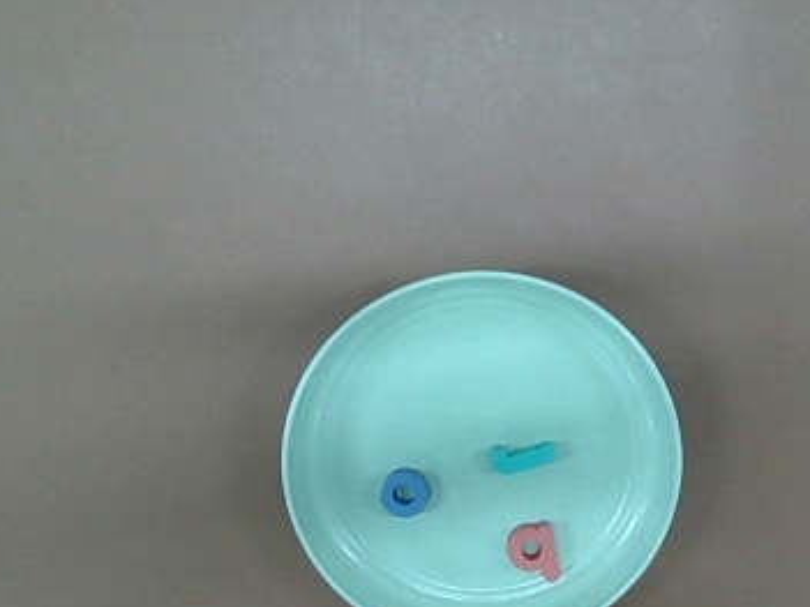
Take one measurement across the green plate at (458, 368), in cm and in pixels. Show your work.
Physical span ≈ 19.7 cm
Edge pixels: (282, 461), (681, 461)
Span in the image = 681 − 282 = 399 px
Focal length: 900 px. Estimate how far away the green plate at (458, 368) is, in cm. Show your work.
Distance from the camera = focal length × physical span ÷ span in the image = 900 × 19.7 ÷ 399 = 44.4 cm
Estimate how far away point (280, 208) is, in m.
0.438
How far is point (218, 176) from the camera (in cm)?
43.4
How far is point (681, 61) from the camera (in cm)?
42.6
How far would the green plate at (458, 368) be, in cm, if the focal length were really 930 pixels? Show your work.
Distance from the camera = focal length × physical span ÷ span in the image = 930 × 19.7 ÷ 399 = 45.9 cm
